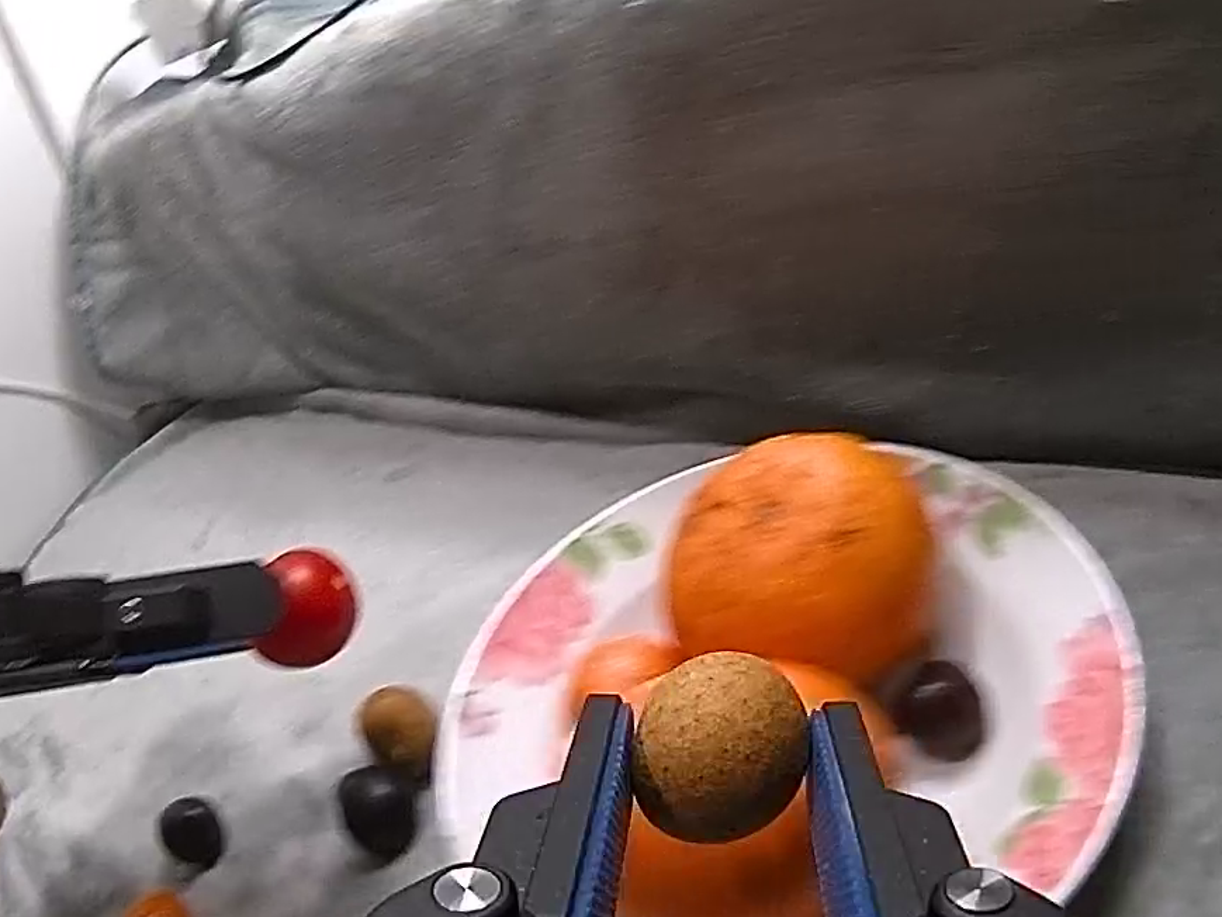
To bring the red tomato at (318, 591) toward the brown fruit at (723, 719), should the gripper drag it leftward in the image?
No.
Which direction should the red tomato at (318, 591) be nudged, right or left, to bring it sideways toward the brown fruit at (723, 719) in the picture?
Right.
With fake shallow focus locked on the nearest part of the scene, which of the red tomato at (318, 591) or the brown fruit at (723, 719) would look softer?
The red tomato.
